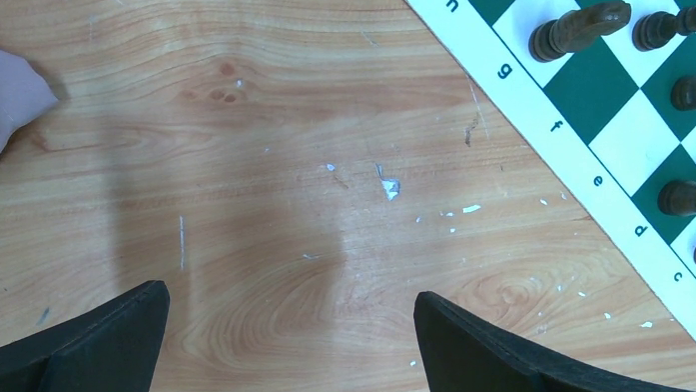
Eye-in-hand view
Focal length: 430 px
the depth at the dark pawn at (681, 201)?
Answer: roughly 20.9 cm
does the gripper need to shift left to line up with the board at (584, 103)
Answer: nope
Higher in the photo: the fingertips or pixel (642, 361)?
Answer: the fingertips
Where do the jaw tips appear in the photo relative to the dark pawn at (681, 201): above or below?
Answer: below
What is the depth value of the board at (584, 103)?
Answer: roughly 20.2 cm
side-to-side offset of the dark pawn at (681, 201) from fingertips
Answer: 19.1 cm right
